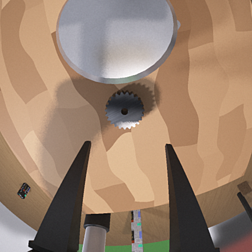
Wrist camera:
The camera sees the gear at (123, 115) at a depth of 18.8 centimetres.
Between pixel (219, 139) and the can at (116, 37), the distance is 25.6 centimetres.
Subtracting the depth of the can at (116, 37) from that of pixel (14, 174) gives 162.0 centimetres.
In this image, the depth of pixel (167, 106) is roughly 19.6 centimetres.
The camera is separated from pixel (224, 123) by 20.7 centimetres.
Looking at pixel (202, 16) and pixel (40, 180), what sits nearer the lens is pixel (202, 16).
